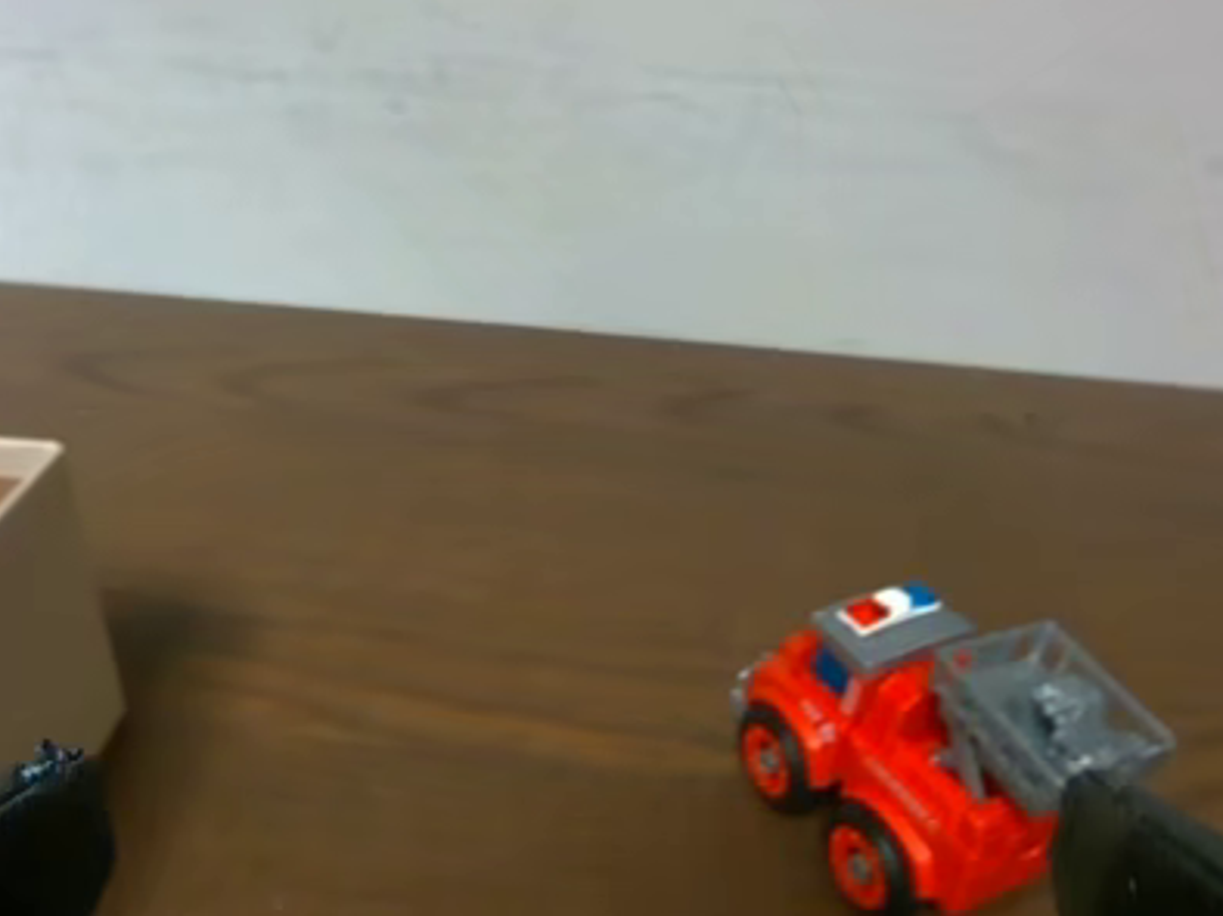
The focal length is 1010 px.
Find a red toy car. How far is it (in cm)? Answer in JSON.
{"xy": [923, 721], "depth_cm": 26.5}
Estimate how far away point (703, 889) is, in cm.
28.5
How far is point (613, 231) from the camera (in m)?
0.575
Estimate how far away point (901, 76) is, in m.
0.515
